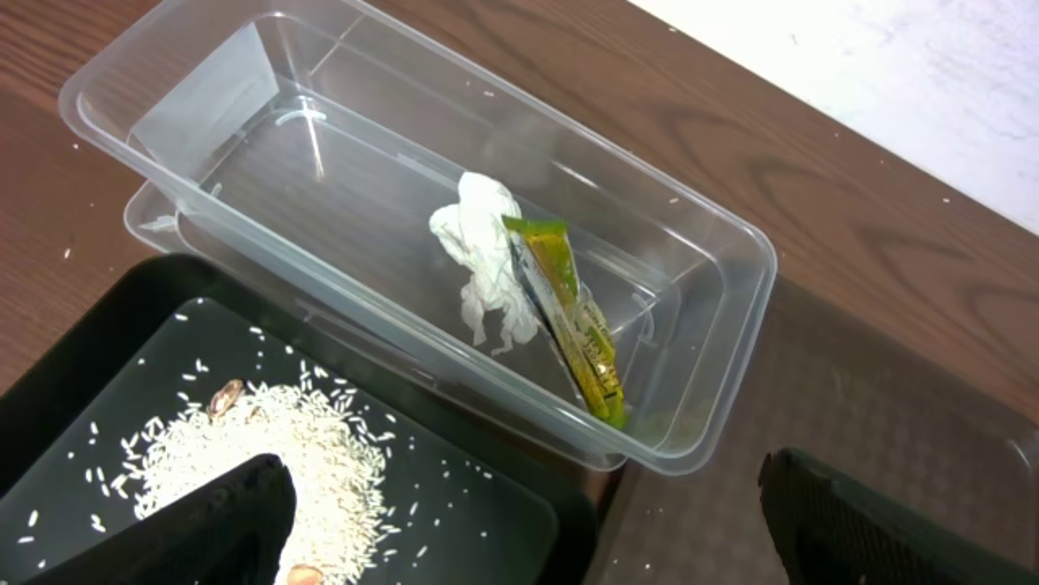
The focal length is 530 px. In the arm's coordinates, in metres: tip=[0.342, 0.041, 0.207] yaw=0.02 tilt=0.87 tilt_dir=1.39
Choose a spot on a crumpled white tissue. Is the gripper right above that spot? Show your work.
Crumpled white tissue: pixel (484, 260)
Where the gripper would land: (430, 499)
Error right in the image ≈ 0.020 m
Error up in the image ≈ 0.129 m
Image right, in the arm's axes = (cos(yaw), sin(yaw)) = (cos(0.02), sin(0.02)) = (1.000, 0.020)
Image up, in the arm's axes = (-sin(yaw), cos(yaw)) = (-0.020, 1.000)
Move = error right · image right + error up · image up = 0.020 · (1.000, 0.020) + 0.129 · (-0.020, 1.000) = (0.017, 0.129) m
Goal = tip + move = (0.342, 0.041) + (0.017, 0.129) = (0.359, 0.170) m
Length of the move = √(0.017² + 0.129²) = 0.130 m
Lined up (within 0.02 m)? 0.130 ≥ 0.02, so no
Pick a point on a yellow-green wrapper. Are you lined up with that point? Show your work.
Yellow-green wrapper: pixel (569, 309)
Where the gripper would land: (430, 499)
Error right in the image ≈ 0.068 m
Error up in the image ≈ 0.102 m
Image right, in the arm's axes = (cos(yaw), sin(yaw)) = (cos(0.02), sin(0.02)) = (1.000, 0.020)
Image up, in the arm's axes = (-sin(yaw), cos(yaw)) = (-0.020, 1.000)
Move = error right · image right + error up · image up = 0.068 · (1.000, 0.020) + 0.102 · (-0.020, 1.000) = (0.066, 0.103) m
Goal = tip + move = (0.342, 0.041) + (0.066, 0.103) = (0.408, 0.144) m
Length of the move = √(0.066² + 0.103²) = 0.122 m
Lined up (within 0.02 m)? 0.122 ≥ 0.02, so no
